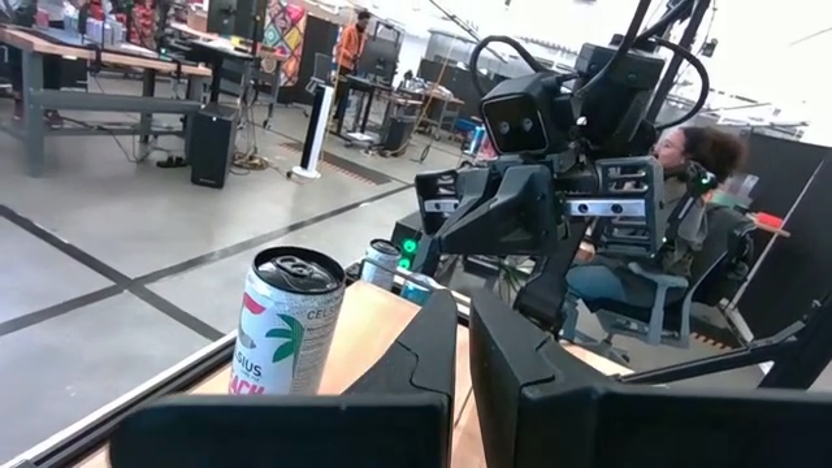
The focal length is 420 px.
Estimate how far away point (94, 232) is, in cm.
230.9
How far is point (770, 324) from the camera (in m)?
3.304
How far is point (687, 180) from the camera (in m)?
1.781
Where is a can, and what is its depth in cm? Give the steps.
Position in the image: (293, 294)
Edge pixels: (241, 316), (333, 331)
Apparent span = √((333 - 241)² + (331 - 316)²) = 93 px
Physical span ≈ 5.3 cm
Depth = focal length · physical span / apparent span = 420 · 5.3 / 93 = 23.9 cm
